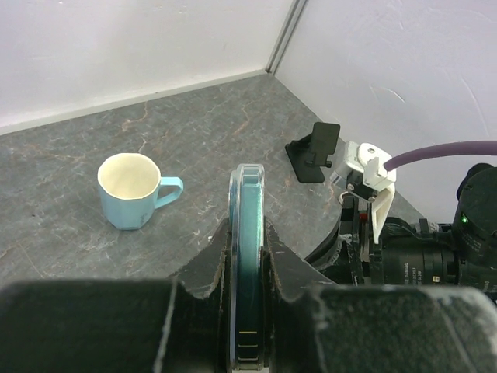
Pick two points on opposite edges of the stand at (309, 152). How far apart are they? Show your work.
Physical size ≈ 13.5 cm
Endpoints: (305, 182), (314, 123)
Apparent size = √((314 - 305)² + (182 - 123)²) = 60 px
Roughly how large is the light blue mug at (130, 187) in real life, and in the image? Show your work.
Physical size ≈ 9.6 cm
Endpoints: (103, 209), (157, 166)
Apparent size = √((157 - 103)² + (209 - 166)²) = 69 px
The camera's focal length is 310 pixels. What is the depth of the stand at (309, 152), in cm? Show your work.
Distance = focal length × physical size / apparent size = 310 × 13.5 / 60 = 69.8 cm
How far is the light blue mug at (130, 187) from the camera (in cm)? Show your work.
Distance = focal length × physical size / apparent size = 310 × 9.6 / 69 = 43.1 cm
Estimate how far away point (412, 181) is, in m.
0.795
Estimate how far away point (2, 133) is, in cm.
52.0
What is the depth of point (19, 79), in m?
0.506
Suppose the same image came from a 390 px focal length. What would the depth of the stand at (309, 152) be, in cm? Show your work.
Distance = focal length × physical size / apparent size = 390 × 13.5 / 60 = 87.8 cm
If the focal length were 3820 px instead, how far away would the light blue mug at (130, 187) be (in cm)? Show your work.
Distance = focal length × physical size / apparent size = 3820 × 9.6 / 69 = 531.5 cm
